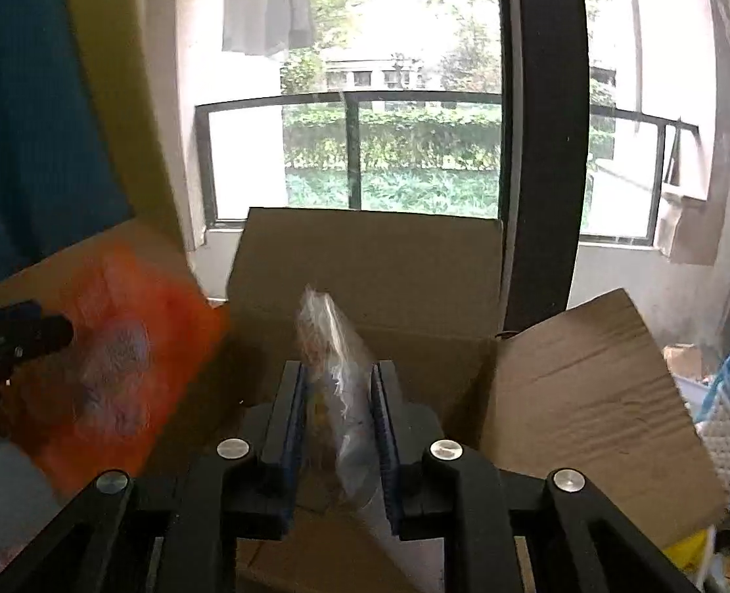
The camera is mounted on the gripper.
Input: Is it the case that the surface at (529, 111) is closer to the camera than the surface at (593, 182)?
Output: Yep.
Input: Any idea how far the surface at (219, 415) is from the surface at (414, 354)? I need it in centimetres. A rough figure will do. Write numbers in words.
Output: Twenty-one centimetres.
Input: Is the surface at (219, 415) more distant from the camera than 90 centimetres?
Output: Nope.
